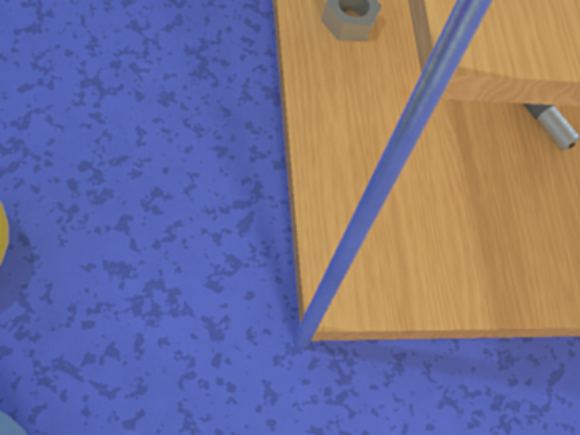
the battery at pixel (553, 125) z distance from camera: 0.559 m.
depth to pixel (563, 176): 0.556 m.
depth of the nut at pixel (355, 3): 0.584 m.
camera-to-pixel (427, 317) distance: 0.493 m.
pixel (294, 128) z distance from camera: 0.538 m.
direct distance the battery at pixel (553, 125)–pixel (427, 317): 0.160 m.
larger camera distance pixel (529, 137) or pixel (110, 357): Pixel (529, 137).
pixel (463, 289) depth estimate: 0.505 m.
